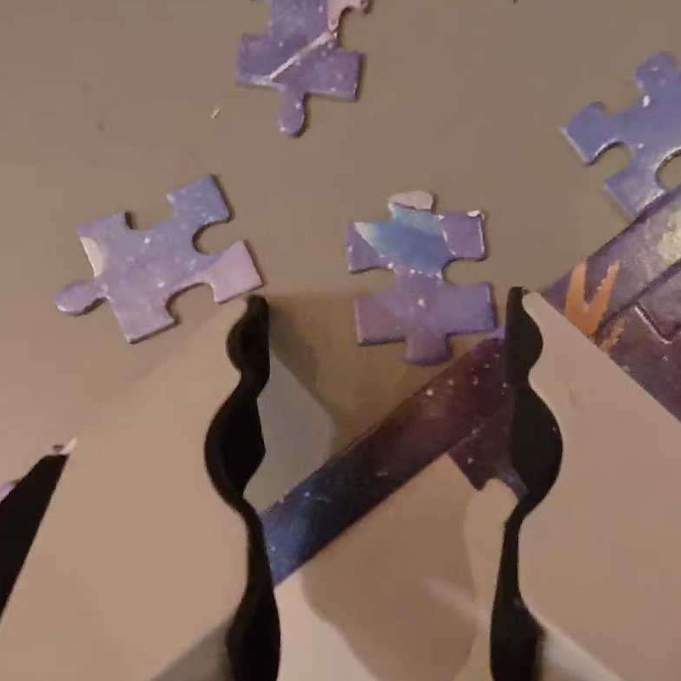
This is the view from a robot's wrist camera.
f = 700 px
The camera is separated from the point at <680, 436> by 9.3 cm.
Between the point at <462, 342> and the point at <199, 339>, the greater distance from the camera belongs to the point at <462, 342>.
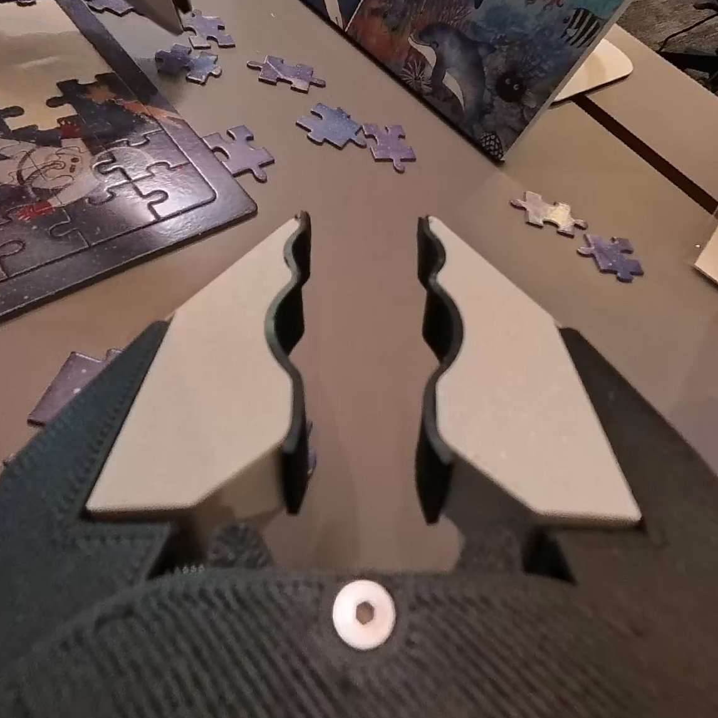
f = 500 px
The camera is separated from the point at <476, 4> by 27.4 cm.
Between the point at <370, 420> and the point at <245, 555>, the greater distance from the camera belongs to the point at <370, 420>.
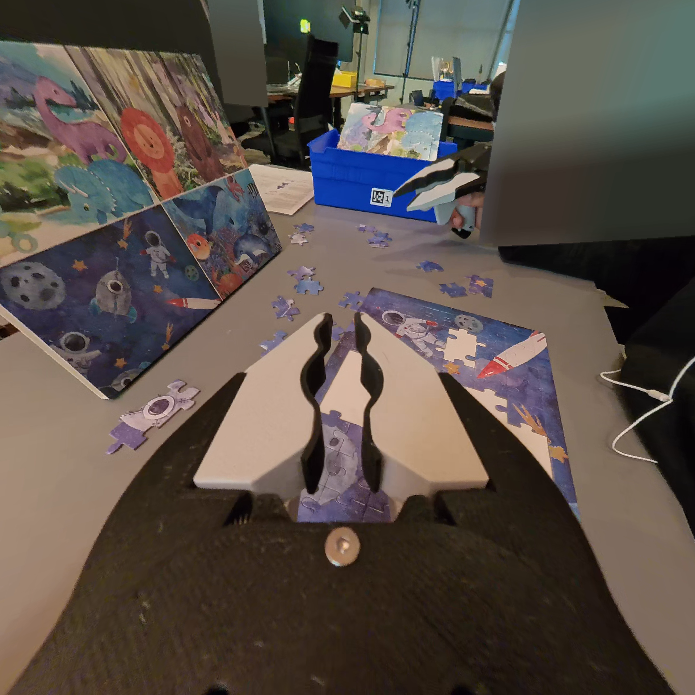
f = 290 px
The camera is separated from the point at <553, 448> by 23.9 cm.
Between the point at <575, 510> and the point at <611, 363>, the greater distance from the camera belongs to the point at <611, 363>.
